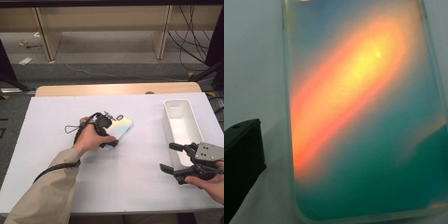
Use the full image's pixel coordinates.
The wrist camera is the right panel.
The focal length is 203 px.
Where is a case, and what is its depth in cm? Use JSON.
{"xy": [366, 116], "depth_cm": 9.2}
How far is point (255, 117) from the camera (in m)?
0.109
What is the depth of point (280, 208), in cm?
9.6
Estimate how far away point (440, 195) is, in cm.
8.9
